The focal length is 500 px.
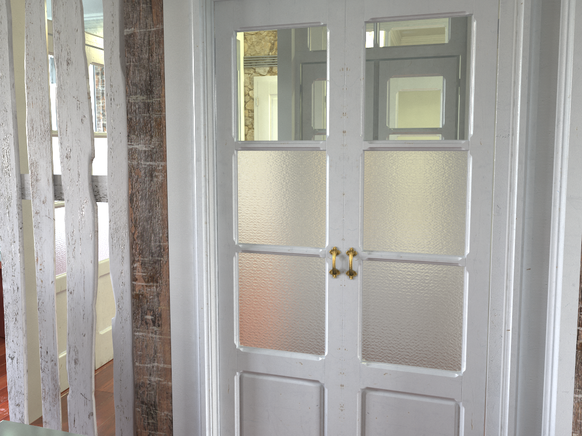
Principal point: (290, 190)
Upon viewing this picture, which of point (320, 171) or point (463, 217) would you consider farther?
point (320, 171)

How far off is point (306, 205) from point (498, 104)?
2.53 ft

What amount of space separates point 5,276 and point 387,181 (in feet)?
6.02

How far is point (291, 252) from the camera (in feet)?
6.44

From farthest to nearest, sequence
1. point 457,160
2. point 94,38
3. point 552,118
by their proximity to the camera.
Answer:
point 94,38, point 457,160, point 552,118

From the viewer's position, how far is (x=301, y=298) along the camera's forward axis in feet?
6.51

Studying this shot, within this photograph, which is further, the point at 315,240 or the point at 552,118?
the point at 315,240

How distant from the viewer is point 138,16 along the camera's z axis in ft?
6.60

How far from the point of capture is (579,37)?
148 cm

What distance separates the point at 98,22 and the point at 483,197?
110 inches

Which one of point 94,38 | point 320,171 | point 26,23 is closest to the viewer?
point 320,171

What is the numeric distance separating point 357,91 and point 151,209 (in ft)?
3.14

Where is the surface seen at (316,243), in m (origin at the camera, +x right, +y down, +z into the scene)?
(0.10, 0.21, 1.95)

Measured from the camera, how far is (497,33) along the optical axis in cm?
169

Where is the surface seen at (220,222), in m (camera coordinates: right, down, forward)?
(-0.29, 0.13, 2.04)

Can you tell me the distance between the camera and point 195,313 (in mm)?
2045

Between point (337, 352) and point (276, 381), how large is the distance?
297mm

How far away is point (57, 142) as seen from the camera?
3.05m

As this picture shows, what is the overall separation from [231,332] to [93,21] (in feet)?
7.80

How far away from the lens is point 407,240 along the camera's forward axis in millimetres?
1846

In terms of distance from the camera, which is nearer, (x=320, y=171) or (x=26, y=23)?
(x=320, y=171)

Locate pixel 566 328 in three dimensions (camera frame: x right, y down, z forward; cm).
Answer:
(85, 43, 155)

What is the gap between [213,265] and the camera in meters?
2.05
